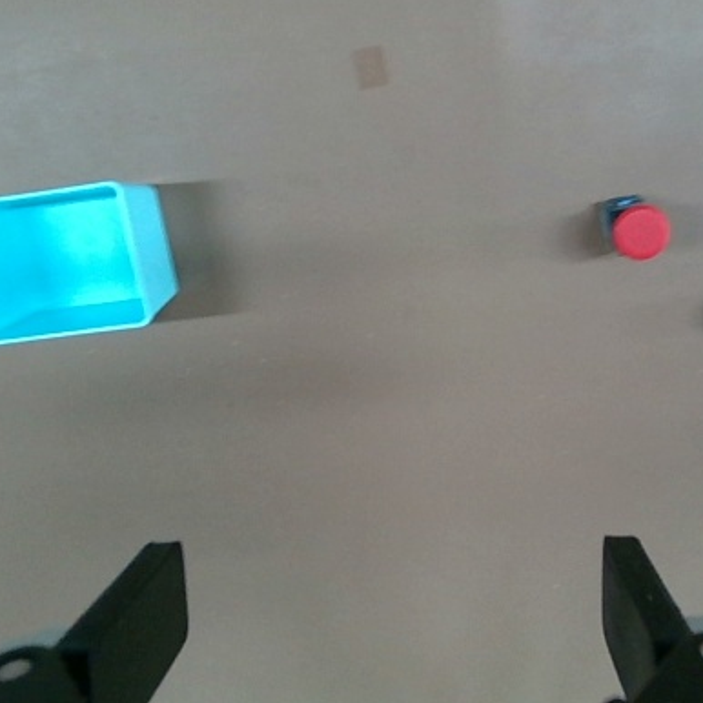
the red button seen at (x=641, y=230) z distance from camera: 479 millimeters.
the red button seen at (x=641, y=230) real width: 38 millimeters.
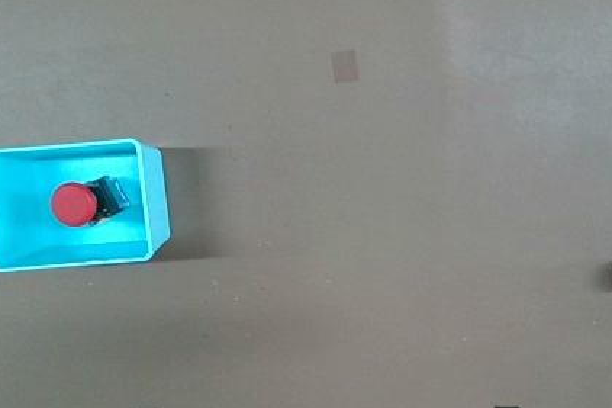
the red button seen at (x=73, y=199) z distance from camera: 483 millimeters.
